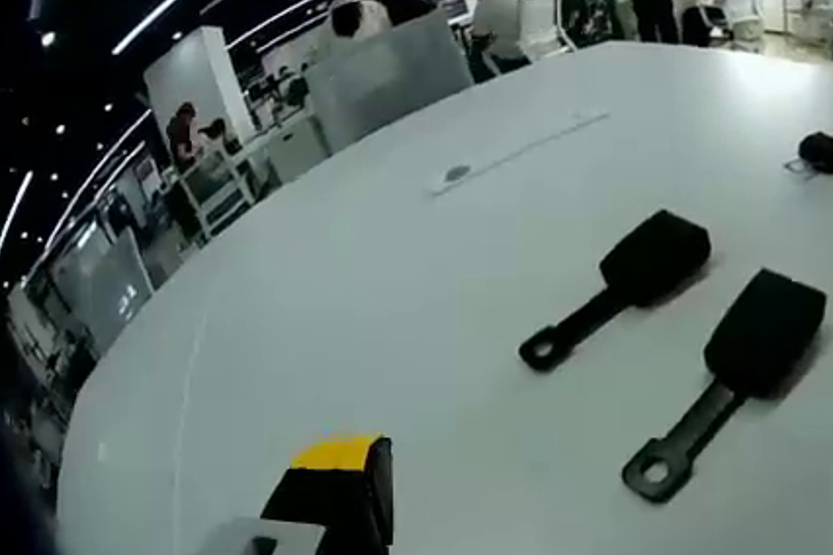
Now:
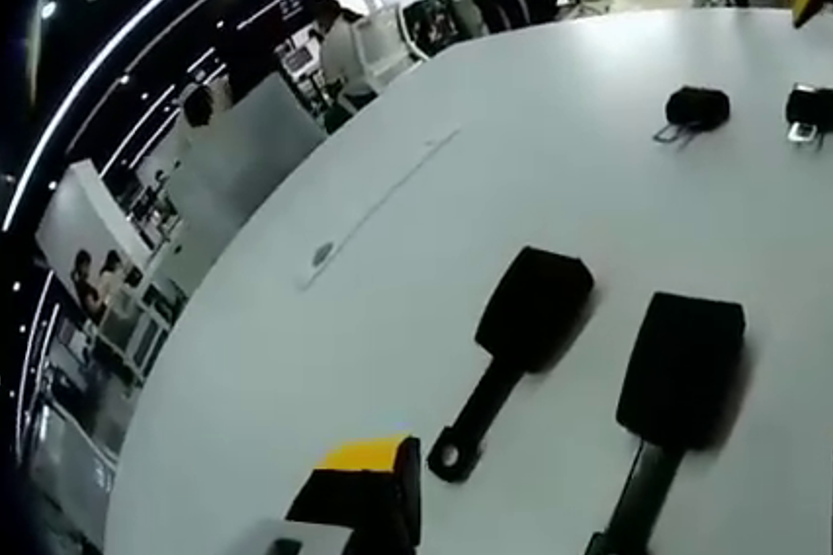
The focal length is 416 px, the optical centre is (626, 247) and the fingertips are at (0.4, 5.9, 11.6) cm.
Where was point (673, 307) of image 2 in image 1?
[772, 282]
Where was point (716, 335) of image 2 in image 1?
[802, 308]
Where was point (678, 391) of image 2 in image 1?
[760, 341]
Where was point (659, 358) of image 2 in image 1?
[751, 317]
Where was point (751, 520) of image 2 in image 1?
[786, 468]
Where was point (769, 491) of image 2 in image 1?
[808, 449]
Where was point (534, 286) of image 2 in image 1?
[661, 240]
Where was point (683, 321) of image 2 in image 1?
[777, 294]
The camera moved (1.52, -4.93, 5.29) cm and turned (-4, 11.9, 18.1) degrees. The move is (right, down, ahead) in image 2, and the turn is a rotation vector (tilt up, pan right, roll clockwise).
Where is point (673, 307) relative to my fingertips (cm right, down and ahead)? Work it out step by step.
Same point in image 1: (772, 282)
Lens distortion: small
Corrected for the turn = (772, 282) rotated by (4, -11.9, -18.1) degrees = (681, 221)
Disparity in y = 221 − 307 = -86 px
Pixels from centre = 221 − 247 = -26 px
Depth = (focal length × move down − pixels from centre × move ahead) / disparity = (416 × (-4.93) − (-26) × 5.29) / (-86) = (-2050.88 − (-137.54)) / (-86) = -1913.34 / (-86) = 22.2 cm
Right of the camera = (x − centre x) × depth / focal length = (673 − 626) × 22.2 / 416 = 2.5 cm
Down from the camera = (y − centre y) × depth / focal length = (307 − 247) × 22.2 / 416 = 3.2 cm
Offset = (right, down, depth) − fingertips = (2.5, 3.2, 22.2) − (0.4, 5.9, 11.6) = (2.1, -2.7, 10.6) cm
If I closed now, would that point be between the fingertips? no
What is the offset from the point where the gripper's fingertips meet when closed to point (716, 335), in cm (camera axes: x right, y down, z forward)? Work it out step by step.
Same point in image 1: (802, 308)
Lens distortion: small
Corrected for the turn = (802, 308) rotated by (4, -11.9, -18.1) degrees = (713, 235)
Disparity in y = 235 − 335 = -100 px
Pixels from centre = 235 − 247 = -12 px
Depth = (focal length × move down − pixels from centre × move ahead) / disparity = (416 × (-4.93) − (-12) × 5.29) / (-100) = (-2050.88 − (-63.48)) / (-100) = -1987.4 / (-100) = 19.9 cm
Right of the camera ≈ 4.5 cm
Down from the camera ≈ 4.3 cm
Offset = (right, down, depth) − fingertips = (4.5, 4.3, 19.9) − (0.4, 5.9, 11.6) = (4.1, -1.6, 8.3) cm
If I closed now, would that point be between the fingertips? no
